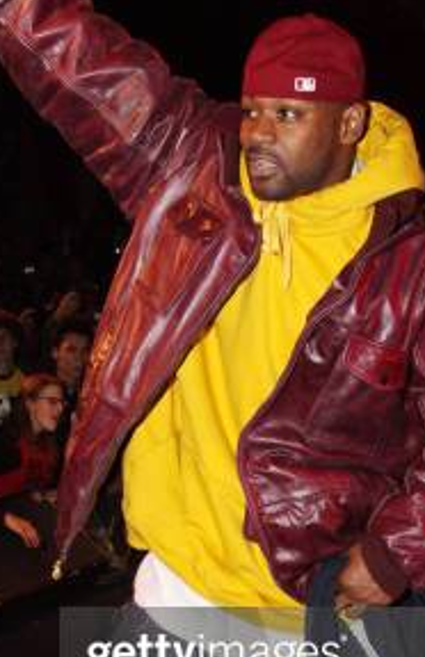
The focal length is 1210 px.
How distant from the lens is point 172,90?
8.02 ft

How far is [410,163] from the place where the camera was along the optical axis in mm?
2316

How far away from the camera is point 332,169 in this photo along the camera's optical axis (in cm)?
227

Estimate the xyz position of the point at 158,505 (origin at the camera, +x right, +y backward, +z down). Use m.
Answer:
(-0.11, -2.42, 0.36)

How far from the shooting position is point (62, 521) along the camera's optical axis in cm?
246

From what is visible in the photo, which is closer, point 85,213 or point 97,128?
point 97,128

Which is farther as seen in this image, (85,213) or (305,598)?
(85,213)

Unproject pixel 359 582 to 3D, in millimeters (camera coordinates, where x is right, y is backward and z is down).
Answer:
(269, -2171, 463)

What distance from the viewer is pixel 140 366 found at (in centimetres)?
231

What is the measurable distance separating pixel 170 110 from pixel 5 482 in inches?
151

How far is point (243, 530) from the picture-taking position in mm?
2312

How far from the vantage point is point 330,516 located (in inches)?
88.7

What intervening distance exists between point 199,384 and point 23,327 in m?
4.89

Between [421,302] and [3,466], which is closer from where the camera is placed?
[421,302]

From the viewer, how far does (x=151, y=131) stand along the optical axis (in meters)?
2.45

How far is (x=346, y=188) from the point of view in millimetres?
2249

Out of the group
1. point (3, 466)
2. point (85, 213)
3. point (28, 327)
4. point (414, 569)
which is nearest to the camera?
point (414, 569)

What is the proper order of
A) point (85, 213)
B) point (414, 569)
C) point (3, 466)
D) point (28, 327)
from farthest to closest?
point (85, 213) > point (28, 327) > point (3, 466) > point (414, 569)

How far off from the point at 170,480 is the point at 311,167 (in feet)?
2.24

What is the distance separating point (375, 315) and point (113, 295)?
561 millimetres

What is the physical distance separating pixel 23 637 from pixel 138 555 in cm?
104

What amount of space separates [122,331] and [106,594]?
12.5 feet

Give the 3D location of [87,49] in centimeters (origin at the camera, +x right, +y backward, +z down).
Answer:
(-24, -239, -54)
